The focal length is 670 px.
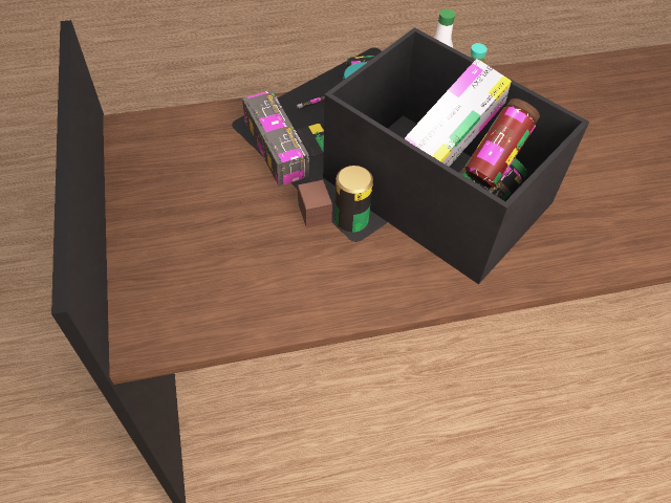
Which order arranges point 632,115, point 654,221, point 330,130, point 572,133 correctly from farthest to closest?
point 632,115, point 654,221, point 330,130, point 572,133

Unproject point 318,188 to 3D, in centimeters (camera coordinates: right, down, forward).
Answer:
(-3.3, -12.0, 125.6)

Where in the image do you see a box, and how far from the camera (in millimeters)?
[460,113], 1114 millimeters

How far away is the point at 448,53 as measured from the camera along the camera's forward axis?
1257 millimetres

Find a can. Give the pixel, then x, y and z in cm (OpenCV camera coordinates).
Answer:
(352, 198), at (3.1, -9.4, 118.5)

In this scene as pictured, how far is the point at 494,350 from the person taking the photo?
2025 millimetres

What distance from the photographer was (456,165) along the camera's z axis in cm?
137.5

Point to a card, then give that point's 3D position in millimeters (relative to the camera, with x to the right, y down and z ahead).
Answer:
(312, 138), at (-48, -239, 1411)

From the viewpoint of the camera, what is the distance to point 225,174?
1349 mm

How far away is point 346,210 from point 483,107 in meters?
0.299

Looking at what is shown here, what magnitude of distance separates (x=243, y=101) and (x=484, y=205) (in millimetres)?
582

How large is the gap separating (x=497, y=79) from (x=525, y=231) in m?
0.306

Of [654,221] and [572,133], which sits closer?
[572,133]

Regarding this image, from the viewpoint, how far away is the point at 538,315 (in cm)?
209.9

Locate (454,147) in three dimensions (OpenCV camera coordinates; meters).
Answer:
(0.198, -0.173, 1.107)

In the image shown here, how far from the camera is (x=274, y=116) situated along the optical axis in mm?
1352

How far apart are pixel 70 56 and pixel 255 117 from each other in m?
0.357

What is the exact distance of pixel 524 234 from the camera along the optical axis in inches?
50.42

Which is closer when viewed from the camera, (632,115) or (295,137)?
(295,137)

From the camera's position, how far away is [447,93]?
44.40 inches

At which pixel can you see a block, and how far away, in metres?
(315, 203), 1.234 metres
